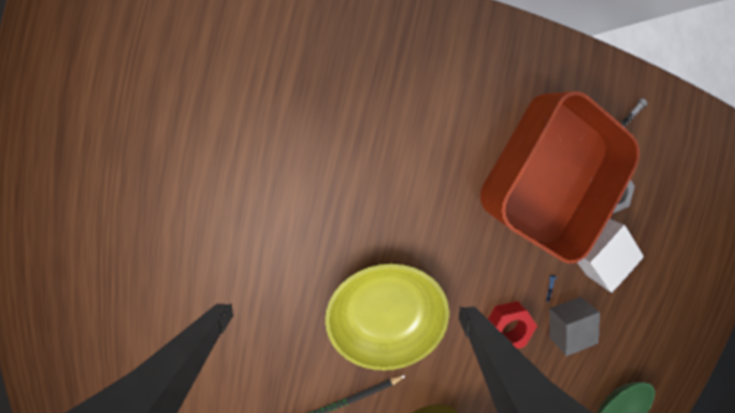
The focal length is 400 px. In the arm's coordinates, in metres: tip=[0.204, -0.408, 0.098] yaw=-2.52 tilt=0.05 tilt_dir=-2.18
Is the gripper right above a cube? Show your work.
Cube: at (612, 256)
Spot straight below the gripper: (344, 210)
Error right in the image ≈ 0.218 m
Error up in the image ≈ -0.038 m
Image right, in the arm's axes = (cos(yaw), sin(yaw)) = (cos(-2.52), sin(-2.52)) = (-0.813, -0.582)
Image up, in the arm's axes = (-sin(yaw), cos(yaw)) = (0.582, -0.813)
Move = error right · image right + error up · image up = 0.218 · (-0.813, -0.582) + (-0.038) · (0.582, -0.813) = (-0.199, -0.096) m
Goal = tip + move = (0.204, -0.408) + (-0.199, -0.096) = (0.005, -0.504) m
Distance to move = √((-0.199)² + (-0.096)²) = 0.221 m
Lined up (within 0.02 m)? 0.221 ≥ 0.02, so no
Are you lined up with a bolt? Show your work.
Bolt: at (634, 112)
Spot straight below the gripper: (344, 210)
Error right in the image ≈ 0.260 m
Error up in the image ≈ 0.081 m
Image right, in the arm's axes = (cos(yaw), sin(yaw)) = (cos(-2.52), sin(-2.52)) = (-0.813, -0.582)
Image up, in the arm's axes = (-sin(yaw), cos(yaw)) = (0.582, -0.813)
Move = error right · image right + error up · image up = 0.260 · (-0.813, -0.582) + 0.081 · (0.582, -0.813) = (-0.164, -0.217) m
Goal = tip + move = (0.204, -0.408) + (-0.164, -0.217) = (0.040, -0.625) m
Distance to move = √((-0.164)² + (-0.217)²) = 0.272 m
Lined up (within 0.02 m)? 0.272 ≥ 0.02, so no
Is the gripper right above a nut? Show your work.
Nut: at (519, 329)
Spot straight below the gripper: (344, 210)
Error right in the image ≈ 0.155 m
Error up in the image ≈ -0.115 m
Image right, in the arm's axes = (cos(yaw), sin(yaw)) = (cos(-2.52), sin(-2.52)) = (-0.813, -0.582)
Image up, in the arm's axes = (-sin(yaw), cos(yaw)) = (0.582, -0.813)
Move = error right · image right + error up · image up = 0.155 · (-0.813, -0.582) + (-0.115) · (0.582, -0.813) = (-0.193, 0.003) m
Goal = tip + move = (0.204, -0.408) + (-0.193, 0.003) = (0.011, -0.405) m
Distance to move = √((-0.193)² + 0.003²) = 0.193 m
Lined up (within 0.02 m)? 0.193 ≥ 0.02, so no
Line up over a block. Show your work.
Block: at (574, 325)
Spot straight below the gripper: (344, 210)
Error right in the image ≈ 0.196 m
Error up in the image ≈ -0.103 m
Image right, in the arm's axes = (cos(yaw), sin(yaw)) = (cos(-2.52), sin(-2.52)) = (-0.813, -0.582)
Image up, in the arm's axes = (-sin(yaw), cos(yaw)) = (0.582, -0.813)
Move = error right · image right + error up · image up = 0.196 · (-0.813, -0.582) + (-0.103) · (0.582, -0.813) = (-0.219, -0.030) m
Goal = tip + move = (0.204, -0.408) + (-0.219, -0.030) = (-0.015, -0.438) m
Distance to move = √((-0.219)² + (-0.030)²) = 0.221 m
Lined up before the move (within 0.02 m)? 0.221 ≥ 0.02, so no
